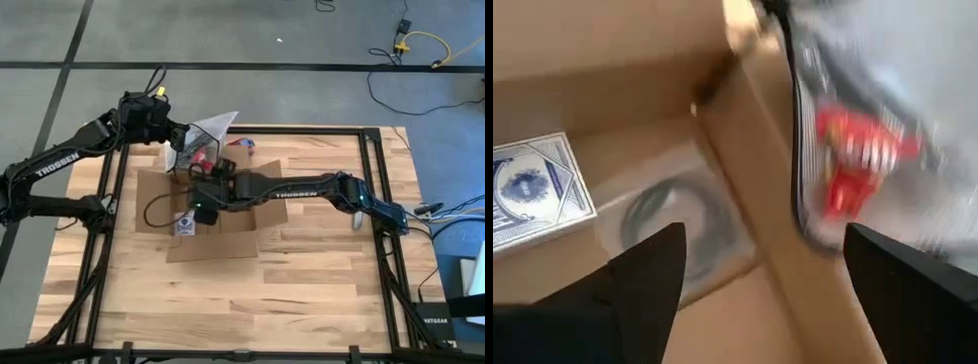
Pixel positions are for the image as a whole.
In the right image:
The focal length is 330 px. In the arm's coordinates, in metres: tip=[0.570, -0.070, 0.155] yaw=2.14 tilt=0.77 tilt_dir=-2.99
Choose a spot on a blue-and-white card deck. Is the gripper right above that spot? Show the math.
Blue-and-white card deck: pixel (502, 197)
Where the gripper would land: (674, 269)
Error right in the image ≈ -0.114 m
Error up in the image ≈ 0.036 m
Image right, in the arm's axes = (cos(yaw), sin(yaw)) = (cos(2.14), sin(2.14)) = (-0.539, 0.842)
Image up, in the arm's axes = (-sin(yaw), cos(yaw)) = (-0.842, -0.539)
Move = error right × image right + error up × image up = -0.114 × (-0.539, 0.842) + 0.036 × (-0.842, -0.539) = (0.031, -0.115) m
Goal = tip + move = (0.570, -0.070) + (0.031, -0.115) = (0.601, -0.185) m
Distance to move = √(0.031² + (-0.115)²) = 0.119 m
Lined up (within 0.02 m)? 0.119 ≥ 0.02, so no
